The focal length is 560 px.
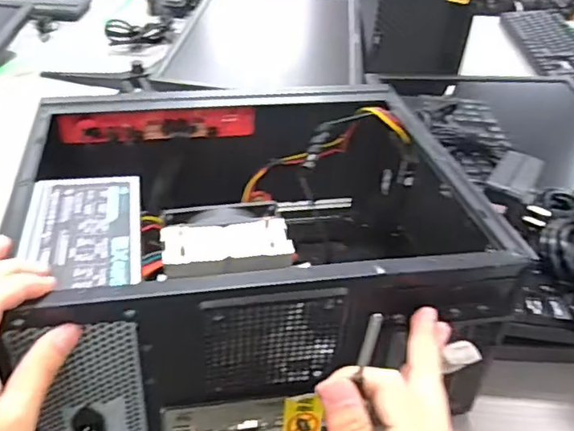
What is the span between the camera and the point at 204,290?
34.4cm

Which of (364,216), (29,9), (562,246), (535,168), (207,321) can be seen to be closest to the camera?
(207,321)

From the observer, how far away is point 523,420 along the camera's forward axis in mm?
480

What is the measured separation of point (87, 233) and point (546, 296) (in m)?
0.38

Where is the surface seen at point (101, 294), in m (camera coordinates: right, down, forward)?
(-0.113, 0.048, 0.333)

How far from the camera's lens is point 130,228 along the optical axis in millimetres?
392

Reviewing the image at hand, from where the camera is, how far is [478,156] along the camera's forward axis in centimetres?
68.7

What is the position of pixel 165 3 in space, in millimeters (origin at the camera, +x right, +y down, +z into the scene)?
(-281, -487, 1258)

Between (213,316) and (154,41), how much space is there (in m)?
0.88

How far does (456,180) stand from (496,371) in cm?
21.8

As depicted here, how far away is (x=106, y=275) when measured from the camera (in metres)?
0.35

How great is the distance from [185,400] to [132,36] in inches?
33.45

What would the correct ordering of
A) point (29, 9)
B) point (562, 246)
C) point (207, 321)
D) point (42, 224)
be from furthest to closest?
point (29, 9) → point (562, 246) → point (42, 224) → point (207, 321)

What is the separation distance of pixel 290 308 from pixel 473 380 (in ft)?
0.67

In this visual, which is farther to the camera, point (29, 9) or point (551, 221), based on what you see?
point (29, 9)

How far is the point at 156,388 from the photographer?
15.14 inches

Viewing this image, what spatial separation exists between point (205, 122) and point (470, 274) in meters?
0.30

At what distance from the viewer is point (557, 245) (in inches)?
19.93

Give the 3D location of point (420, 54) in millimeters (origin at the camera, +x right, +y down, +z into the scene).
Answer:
(222, -274, 968)

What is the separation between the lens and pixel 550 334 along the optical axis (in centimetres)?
49.3

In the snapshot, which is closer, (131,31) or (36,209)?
(36,209)

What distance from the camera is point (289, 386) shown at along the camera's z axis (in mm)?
403

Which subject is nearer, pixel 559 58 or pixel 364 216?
pixel 364 216
